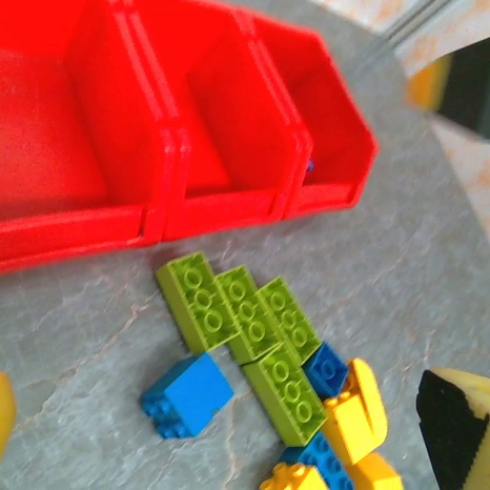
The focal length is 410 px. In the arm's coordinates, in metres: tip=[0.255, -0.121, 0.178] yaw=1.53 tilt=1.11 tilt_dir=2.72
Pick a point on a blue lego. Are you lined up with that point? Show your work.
Blue lego: at (183, 401)
Spot straight below the gripper: (28, 440)
Offset right in the picture: about 0.072 m
Offset up in the picture: about 0.021 m
Picture right, in the arm's axes = (cos(yaw), sin(yaw)) = (cos(1.53), sin(1.53)) = (0.041, 0.999)
Picture up, in the arm's axes = (-sin(yaw), cos(yaw)) = (-0.999, 0.041)
Move = offset right * picture right + offset up * picture up = 0.072 * (0.041, 0.999) + 0.021 * (-0.999, 0.041) = (-0.018, 0.073) m
Goal = tip + move = (0.255, -0.121) + (-0.018, 0.073) = (0.237, -0.048) m
Distance to move = sqrt((-0.018)^2 + 0.073^2) = 0.075 m
Lined up (within 0.02 m)? 0.075 >= 0.02, so no
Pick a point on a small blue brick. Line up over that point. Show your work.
Small blue brick: at (325, 369)
Spot straight below the gripper: (28, 440)
Offset right in the picture: about 0.209 m
Offset up in the picture: about 0.058 m
Picture right, in the arm's axes = (cos(yaw), sin(yaw)) = (cos(1.53), sin(1.53)) = (0.041, 0.999)
Picture up, in the arm's axes = (-sin(yaw), cos(yaw)) = (-0.999, 0.041)
Move = offset right * picture right + offset up * picture up = 0.209 * (0.041, 0.999) + 0.058 * (-0.999, 0.041) = (-0.049, 0.211) m
Goal = tip + move = (0.255, -0.121) + (-0.049, 0.211) = (0.206, 0.090) m
Distance to move = sqrt((-0.049)^2 + 0.211^2) = 0.217 m
Lined up already (within 0.02 m)? 0.217 >= 0.02, so no
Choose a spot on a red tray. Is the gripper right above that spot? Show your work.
Red tray: at (105, 117)
Spot straight below the gripper: (28, 440)
Offset right in the picture: about 0.000 m
Offset up in the picture: about 0.196 m
Picture right, in the arm's axes = (cos(yaw), sin(yaw)) = (cos(1.53), sin(1.53)) = (0.041, 0.999)
Picture up, in the arm's axes = (-sin(yaw), cos(yaw)) = (-0.999, 0.041)
Move = offset right * picture right + offset up * picture up = 0.000 * (0.041, 0.999) + 0.196 * (-0.999, 0.041) = (-0.196, 0.008) m
Goal = tip + move = (0.255, -0.121) + (-0.196, 0.008) = (0.059, -0.113) m
Distance to move = sqrt((-0.196)^2 + 0.008^2) = 0.196 m
Lined up (within 0.02 m)? 0.196 >= 0.02, so no
